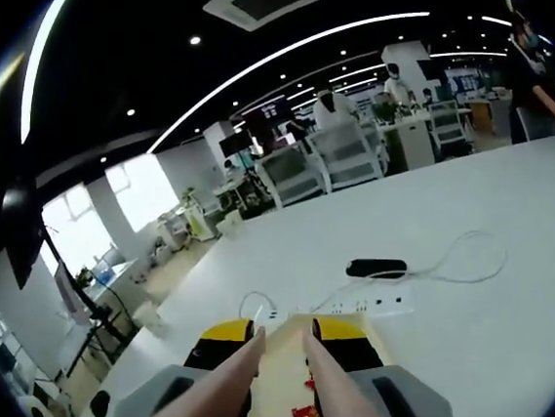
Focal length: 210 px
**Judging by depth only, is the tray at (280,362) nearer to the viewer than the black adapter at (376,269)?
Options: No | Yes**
Yes

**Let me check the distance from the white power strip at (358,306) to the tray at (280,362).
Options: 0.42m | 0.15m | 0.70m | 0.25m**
0.15m

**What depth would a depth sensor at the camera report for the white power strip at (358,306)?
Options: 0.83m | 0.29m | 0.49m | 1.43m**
0.29m

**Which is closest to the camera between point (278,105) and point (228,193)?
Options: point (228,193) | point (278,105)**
point (278,105)

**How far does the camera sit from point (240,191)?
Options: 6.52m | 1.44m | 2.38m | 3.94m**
3.94m

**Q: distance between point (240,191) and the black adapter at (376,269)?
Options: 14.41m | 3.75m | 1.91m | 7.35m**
3.75m

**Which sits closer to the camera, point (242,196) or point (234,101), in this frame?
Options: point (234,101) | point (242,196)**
point (242,196)

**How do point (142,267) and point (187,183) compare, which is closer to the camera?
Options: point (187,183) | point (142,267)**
point (142,267)

